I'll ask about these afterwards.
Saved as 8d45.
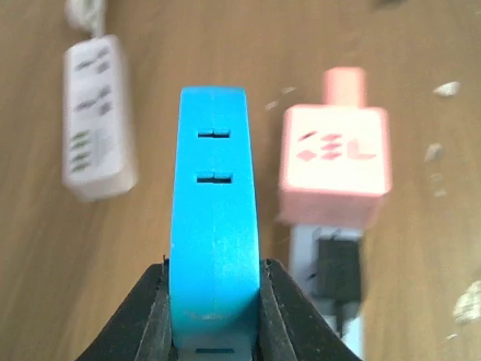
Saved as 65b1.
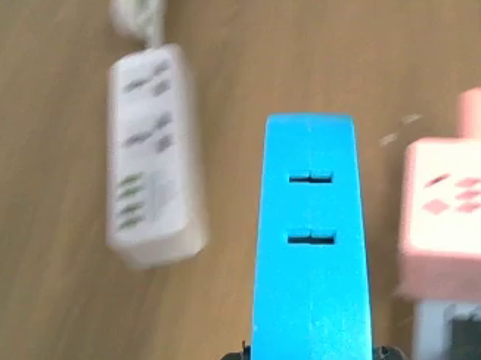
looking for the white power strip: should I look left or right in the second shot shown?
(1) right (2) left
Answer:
(2)
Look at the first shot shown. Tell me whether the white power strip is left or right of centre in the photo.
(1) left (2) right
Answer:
(1)
